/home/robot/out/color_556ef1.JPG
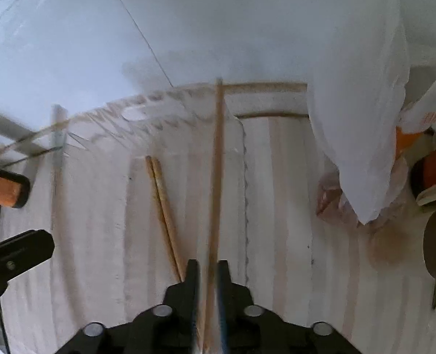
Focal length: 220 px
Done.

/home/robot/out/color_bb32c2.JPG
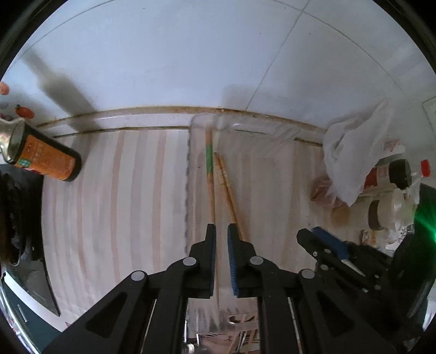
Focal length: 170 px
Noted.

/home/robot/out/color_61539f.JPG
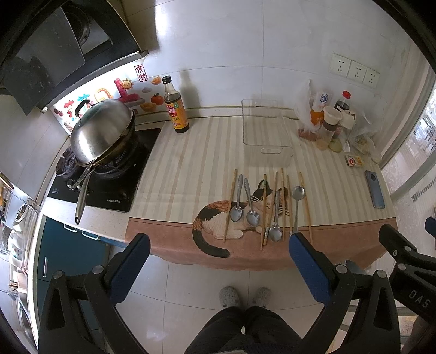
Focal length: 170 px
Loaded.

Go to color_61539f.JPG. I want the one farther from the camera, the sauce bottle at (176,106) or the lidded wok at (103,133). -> the sauce bottle
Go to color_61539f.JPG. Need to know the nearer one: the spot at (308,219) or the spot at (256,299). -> the spot at (308,219)
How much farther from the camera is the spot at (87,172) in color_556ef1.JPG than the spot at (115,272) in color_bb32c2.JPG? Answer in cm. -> 5.6 centimetres
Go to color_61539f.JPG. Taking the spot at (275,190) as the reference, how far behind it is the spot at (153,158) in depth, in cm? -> approx. 11.3 centimetres
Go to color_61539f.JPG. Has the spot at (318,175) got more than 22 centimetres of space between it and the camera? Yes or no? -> yes
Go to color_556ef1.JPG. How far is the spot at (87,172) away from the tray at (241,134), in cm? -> approx. 21.7 centimetres
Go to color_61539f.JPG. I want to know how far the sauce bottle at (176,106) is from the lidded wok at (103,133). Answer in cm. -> approx. 27.5 centimetres
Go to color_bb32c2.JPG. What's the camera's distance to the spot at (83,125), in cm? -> approx. 23.1 centimetres
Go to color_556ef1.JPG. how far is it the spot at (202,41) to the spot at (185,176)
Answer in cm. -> approx. 14.8 centimetres
